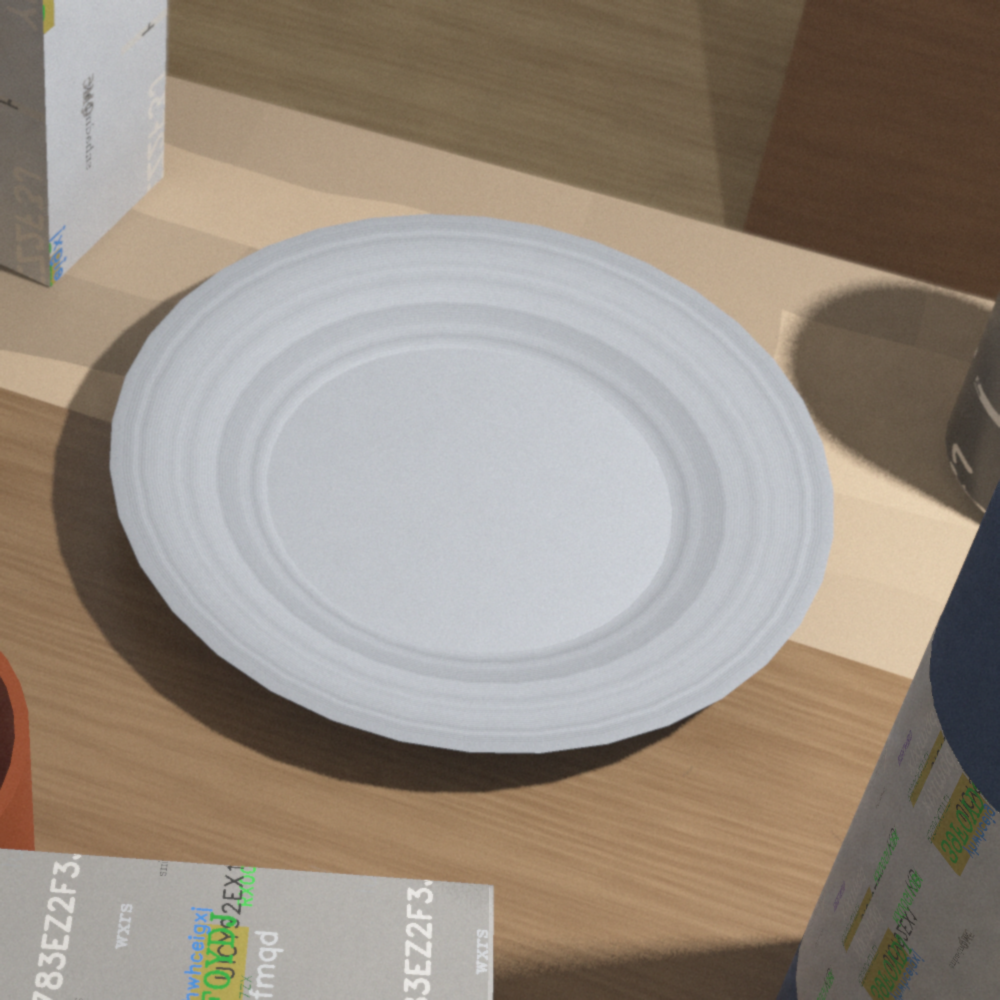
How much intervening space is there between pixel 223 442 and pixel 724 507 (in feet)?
0.479

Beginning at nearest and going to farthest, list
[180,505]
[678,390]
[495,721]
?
[495,721] → [180,505] → [678,390]

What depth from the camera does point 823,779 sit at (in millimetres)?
609

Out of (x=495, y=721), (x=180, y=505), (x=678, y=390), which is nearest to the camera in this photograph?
(x=495, y=721)

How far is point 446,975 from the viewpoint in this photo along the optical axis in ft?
1.116

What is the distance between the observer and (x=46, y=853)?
1.134 ft

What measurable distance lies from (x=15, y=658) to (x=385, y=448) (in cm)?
12.7

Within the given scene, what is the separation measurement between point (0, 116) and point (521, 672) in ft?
0.733

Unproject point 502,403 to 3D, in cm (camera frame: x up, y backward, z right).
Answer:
(2.9, -68.2, 0.1)

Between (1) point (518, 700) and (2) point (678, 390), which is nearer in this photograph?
(1) point (518, 700)

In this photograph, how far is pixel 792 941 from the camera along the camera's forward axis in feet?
1.882

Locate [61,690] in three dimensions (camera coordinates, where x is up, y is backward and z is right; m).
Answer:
(-0.050, -0.597, -0.116)

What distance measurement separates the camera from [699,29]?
85.89 inches

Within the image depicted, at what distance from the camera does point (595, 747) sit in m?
0.606

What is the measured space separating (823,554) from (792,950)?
11.9cm

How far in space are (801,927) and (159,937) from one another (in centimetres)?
27.4

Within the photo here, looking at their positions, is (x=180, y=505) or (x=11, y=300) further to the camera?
(x=11, y=300)

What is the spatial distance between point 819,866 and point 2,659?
0.744 feet

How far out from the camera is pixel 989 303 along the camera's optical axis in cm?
75.0

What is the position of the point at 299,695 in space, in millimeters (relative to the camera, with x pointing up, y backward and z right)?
(-50, -581, -51)

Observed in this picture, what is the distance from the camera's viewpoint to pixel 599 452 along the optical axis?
26.53 inches

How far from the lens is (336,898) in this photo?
347 mm
